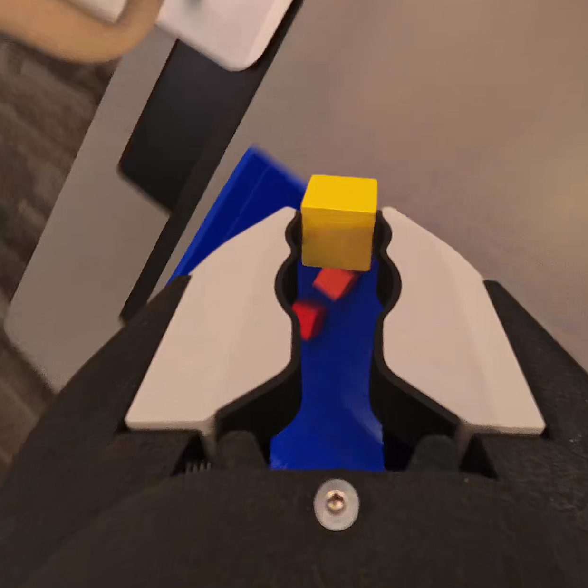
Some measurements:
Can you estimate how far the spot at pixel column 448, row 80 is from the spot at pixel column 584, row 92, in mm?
99 mm
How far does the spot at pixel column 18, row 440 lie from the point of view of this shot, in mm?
1878 mm
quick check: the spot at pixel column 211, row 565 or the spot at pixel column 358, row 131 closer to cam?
The spot at pixel column 211, row 565
